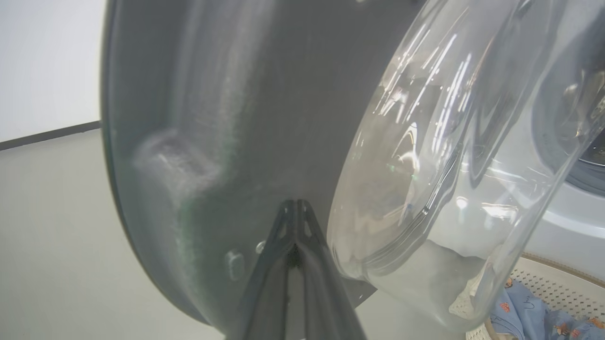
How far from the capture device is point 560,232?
0.393 m

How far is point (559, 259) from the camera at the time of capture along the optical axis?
0.412 m
